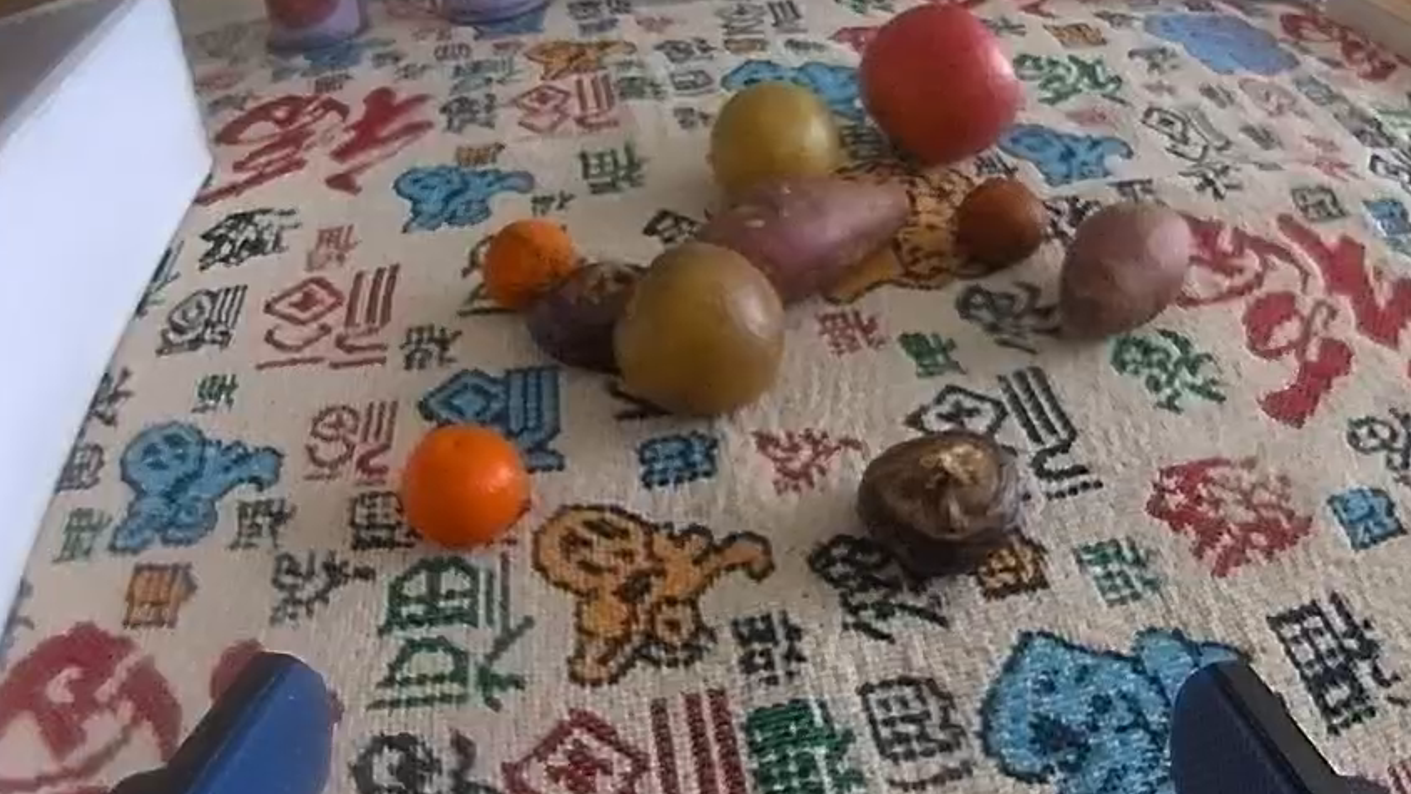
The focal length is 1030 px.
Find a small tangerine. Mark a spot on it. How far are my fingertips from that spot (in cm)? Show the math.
Where the fingertips would meet: pixel (740, 642), depth ~ 13.1 cm
Small tangerine: pixel (465, 485), depth ~ 25.6 cm
Forward = object depth - fingertip depth = 25.6 - 13.1 = 12.5 cm
Right of the fingertips ~ -7.0 cm
Down from the fingertips ~ -0.6 cm
Total distance = sqrt(forward**2 + right**2 + down**2) = sqrt(12.5**2 + (-7.0)**2 + (-0.6)**2) = 14.3 cm
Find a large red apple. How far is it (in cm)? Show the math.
Position in the image: (940, 82)
Edge pixels: (899, 16), (978, 154)
Span in pixels = sqrt((978 - 899)**2 + (154 - 16)**2) = 159 px
True span ~ 6.4 cm
Distance = focal length * true span / span in pixels = 1030 * 6.4 / 159 = 41.5 cm
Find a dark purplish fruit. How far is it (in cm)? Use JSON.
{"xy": [587, 313], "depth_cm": 31.4}
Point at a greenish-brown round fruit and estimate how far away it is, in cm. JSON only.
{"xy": [701, 331], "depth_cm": 27.7}
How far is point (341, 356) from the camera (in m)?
0.331
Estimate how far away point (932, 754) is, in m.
0.213
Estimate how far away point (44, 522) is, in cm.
27.0
